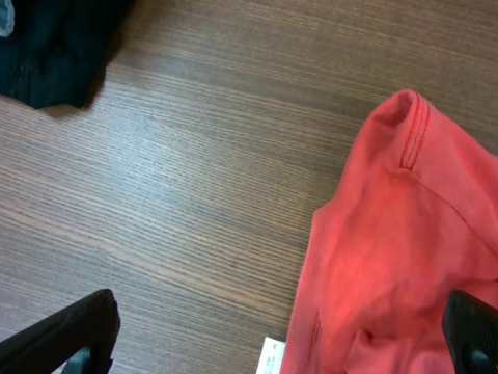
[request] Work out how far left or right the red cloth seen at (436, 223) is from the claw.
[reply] About 9.1 cm to the right.
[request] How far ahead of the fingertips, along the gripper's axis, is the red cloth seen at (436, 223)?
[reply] Something like 9.9 cm.
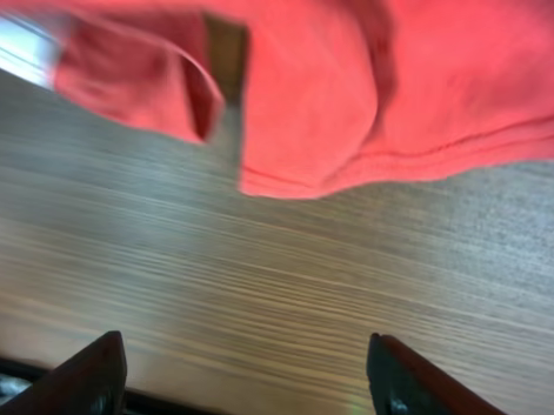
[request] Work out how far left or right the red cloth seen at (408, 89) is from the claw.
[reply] About 5.7 cm to the right.
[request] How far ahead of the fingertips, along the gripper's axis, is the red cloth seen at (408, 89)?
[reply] Something like 7.8 cm.
